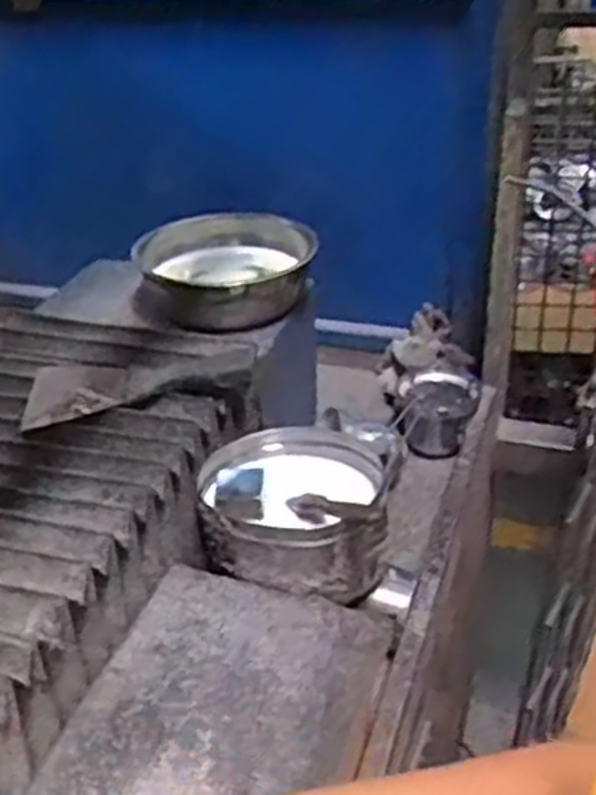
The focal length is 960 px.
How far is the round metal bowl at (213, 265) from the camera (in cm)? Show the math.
Edges: (130, 251), (318, 251)
Real span ≈ 19.8 cm
Span in the image = 318 − 130 = 188 px
Distance = focal length × real span / span in the image = 960 × 19.8 / 188 = 101.1 cm
